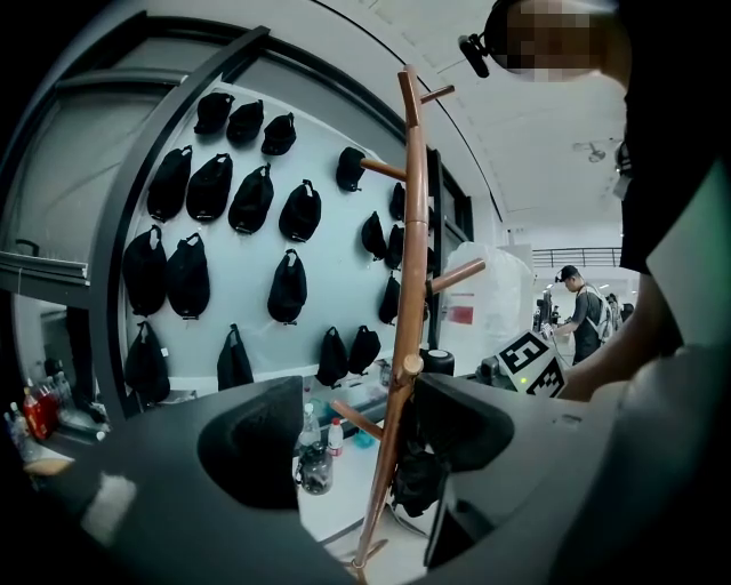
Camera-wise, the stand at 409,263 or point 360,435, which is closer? stand at 409,263
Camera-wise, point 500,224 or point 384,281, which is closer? point 384,281
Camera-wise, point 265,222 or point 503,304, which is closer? point 503,304
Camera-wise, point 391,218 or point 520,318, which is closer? point 520,318
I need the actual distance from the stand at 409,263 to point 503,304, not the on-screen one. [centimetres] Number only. 44.2
